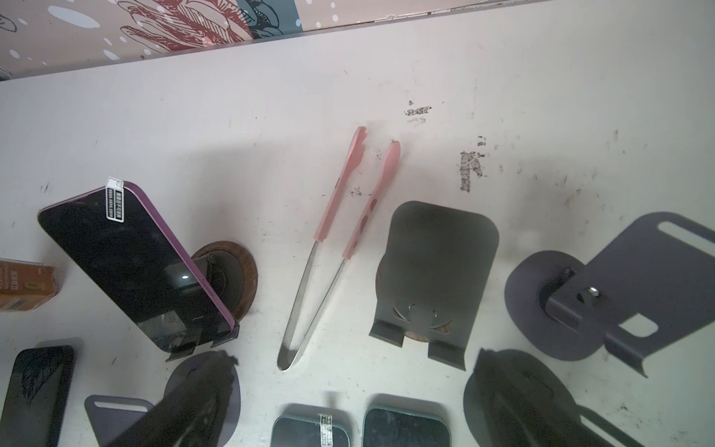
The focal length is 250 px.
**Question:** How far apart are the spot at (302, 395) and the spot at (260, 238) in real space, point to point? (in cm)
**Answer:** It comes to 16 cm.

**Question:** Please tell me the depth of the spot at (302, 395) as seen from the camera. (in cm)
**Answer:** Depth: 23 cm.

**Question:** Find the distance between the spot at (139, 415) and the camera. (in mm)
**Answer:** I'd say 168 mm.

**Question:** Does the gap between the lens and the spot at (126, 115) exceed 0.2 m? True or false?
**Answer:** true

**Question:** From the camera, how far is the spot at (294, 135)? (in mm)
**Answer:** Its depth is about 323 mm.

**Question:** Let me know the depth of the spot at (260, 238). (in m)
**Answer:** Roughly 0.29 m from the viewpoint.

